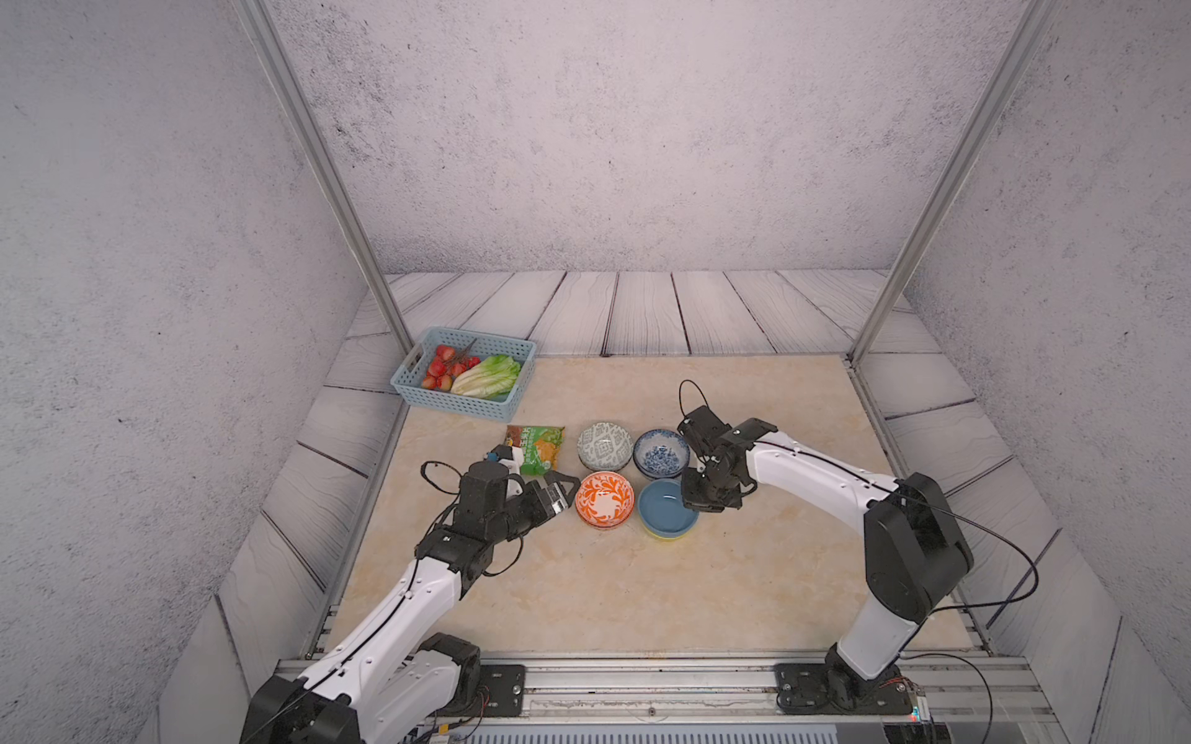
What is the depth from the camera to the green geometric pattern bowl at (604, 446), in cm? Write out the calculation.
Physical span ≈ 11.5 cm
Edge pixels: (580, 434), (629, 458)
Span in pixels = sqrt((629 - 580)^2 + (458 - 434)^2) = 55 px
Focal length ≈ 470 px
Depth = focal length * physical span / span in pixels = 470 * 11.5 / 55 = 98.3 cm
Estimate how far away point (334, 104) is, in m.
0.817
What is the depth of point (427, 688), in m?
0.574
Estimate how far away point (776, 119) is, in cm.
84.4
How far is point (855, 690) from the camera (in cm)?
65.5
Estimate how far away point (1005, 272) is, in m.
0.803
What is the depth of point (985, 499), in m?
0.862
